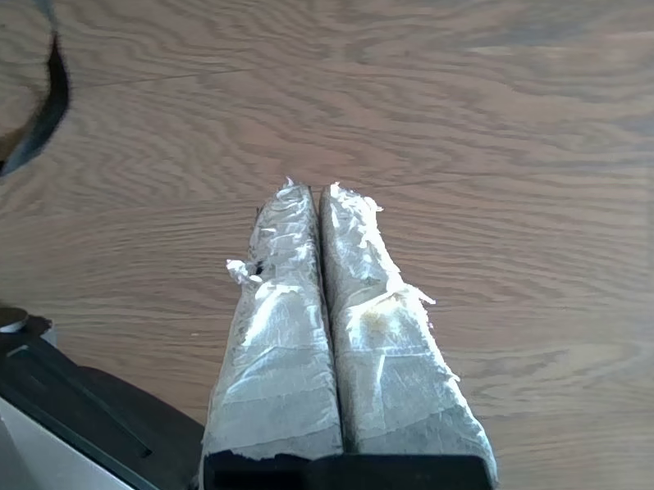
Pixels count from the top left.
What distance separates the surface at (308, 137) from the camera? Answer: 53.4 cm.
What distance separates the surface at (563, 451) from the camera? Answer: 59.1 cm.
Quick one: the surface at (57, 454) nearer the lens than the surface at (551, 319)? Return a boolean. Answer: True
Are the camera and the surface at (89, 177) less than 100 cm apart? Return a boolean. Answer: True
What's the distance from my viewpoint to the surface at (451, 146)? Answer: 53.9 cm.
